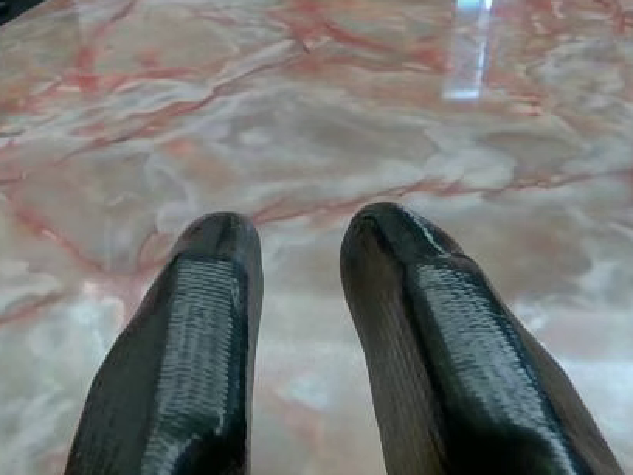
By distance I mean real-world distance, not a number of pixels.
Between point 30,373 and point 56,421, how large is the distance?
0.104 ft

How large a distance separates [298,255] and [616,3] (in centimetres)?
57.0

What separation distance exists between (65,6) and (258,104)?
455mm

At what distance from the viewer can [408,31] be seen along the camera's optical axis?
0.64m

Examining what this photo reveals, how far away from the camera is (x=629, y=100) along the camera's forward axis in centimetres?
48.3

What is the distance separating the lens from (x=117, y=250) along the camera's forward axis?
0.33 meters

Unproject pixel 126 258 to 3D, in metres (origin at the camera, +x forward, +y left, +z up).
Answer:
(0.328, 0.101, -0.011)

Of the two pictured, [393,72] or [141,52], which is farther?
[141,52]

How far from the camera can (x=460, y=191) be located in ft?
1.24

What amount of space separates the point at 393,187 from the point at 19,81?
0.39m

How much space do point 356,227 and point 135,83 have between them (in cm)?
49.3

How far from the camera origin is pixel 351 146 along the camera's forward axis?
0.43m

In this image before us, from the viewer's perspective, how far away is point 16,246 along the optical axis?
1.113 ft

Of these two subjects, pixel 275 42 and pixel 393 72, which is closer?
pixel 393 72

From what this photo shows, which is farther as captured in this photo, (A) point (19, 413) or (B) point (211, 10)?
(B) point (211, 10)

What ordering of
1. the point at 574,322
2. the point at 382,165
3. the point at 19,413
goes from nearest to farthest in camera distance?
the point at 19,413 < the point at 574,322 < the point at 382,165

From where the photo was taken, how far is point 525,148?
0.42 m

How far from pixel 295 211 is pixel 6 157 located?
22.2 centimetres

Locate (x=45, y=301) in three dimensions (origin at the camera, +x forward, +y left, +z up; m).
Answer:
(0.300, 0.132, -0.032)

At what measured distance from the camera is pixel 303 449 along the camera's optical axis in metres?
0.23

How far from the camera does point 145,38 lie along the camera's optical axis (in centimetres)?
65.8

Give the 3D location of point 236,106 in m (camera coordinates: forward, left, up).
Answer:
(0.492, 0.064, 0.104)

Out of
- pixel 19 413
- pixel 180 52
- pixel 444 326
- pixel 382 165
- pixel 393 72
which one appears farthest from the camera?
pixel 180 52
